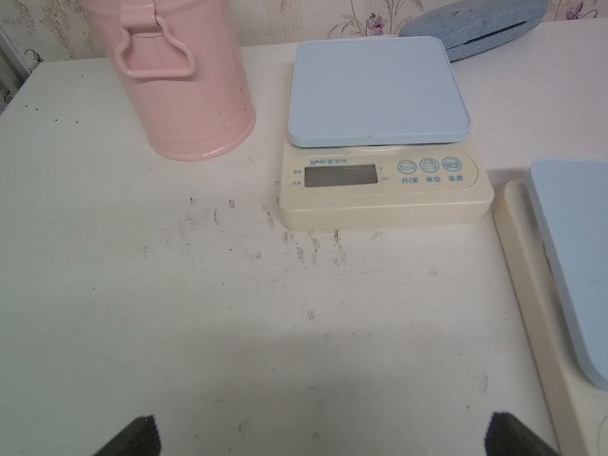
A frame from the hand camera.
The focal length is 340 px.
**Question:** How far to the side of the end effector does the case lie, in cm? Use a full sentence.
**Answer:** To be in line with the case, the fingertips should slide 13.8 cm right.

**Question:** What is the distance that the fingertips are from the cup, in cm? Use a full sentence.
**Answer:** Measured from the fingertips, the cup is 20.9 cm away.

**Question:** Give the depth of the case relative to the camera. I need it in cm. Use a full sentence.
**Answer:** The camera sees the case at a depth of 30.9 cm.

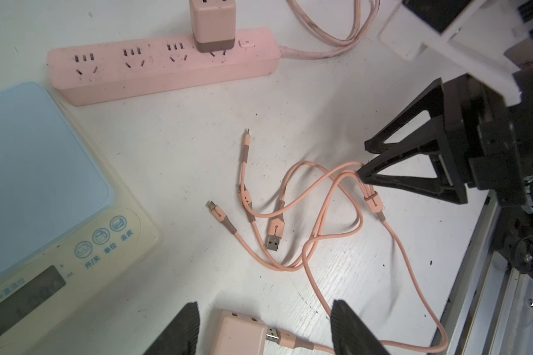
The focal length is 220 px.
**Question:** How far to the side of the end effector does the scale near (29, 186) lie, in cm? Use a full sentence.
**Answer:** To be in line with the scale near (29, 186), the fingertips should slide 18.0 cm left.

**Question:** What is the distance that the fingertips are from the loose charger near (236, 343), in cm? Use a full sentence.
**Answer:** Measured from the fingertips, the loose charger near (236, 343) is 10.3 cm away.

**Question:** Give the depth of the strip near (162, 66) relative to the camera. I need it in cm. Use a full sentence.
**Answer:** The camera sees the strip near (162, 66) at a depth of 22.1 cm.

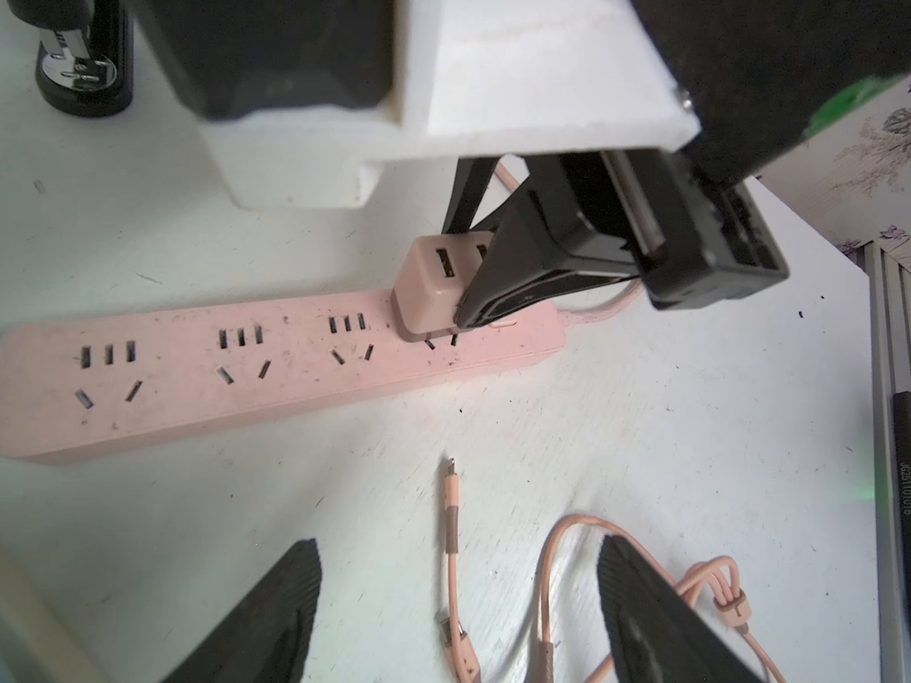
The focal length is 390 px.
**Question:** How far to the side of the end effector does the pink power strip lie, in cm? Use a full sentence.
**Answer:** To be in line with the pink power strip, the fingertips should slide 10.3 cm left.

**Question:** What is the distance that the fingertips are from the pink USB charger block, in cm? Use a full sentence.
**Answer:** Measured from the fingertips, the pink USB charger block is 8.4 cm away.

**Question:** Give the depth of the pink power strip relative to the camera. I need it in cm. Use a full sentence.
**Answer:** The camera sees the pink power strip at a depth of 14.5 cm.

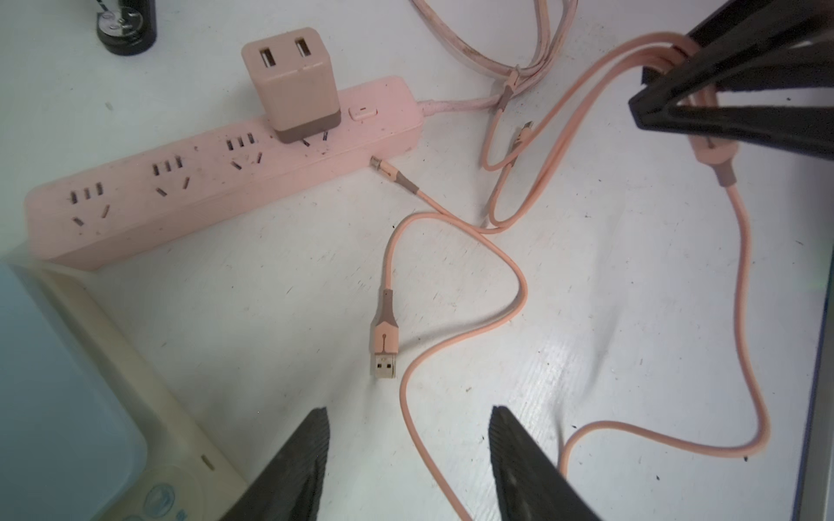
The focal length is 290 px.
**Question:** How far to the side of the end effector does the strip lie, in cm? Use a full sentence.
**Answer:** To be in line with the strip, the fingertips should slide 12.2 cm left.

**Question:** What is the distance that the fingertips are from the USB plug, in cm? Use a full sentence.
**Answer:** Measured from the fingertips, the USB plug is 8.5 cm away.

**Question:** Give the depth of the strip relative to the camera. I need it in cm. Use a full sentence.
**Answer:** The camera sees the strip at a depth of 17.1 cm.

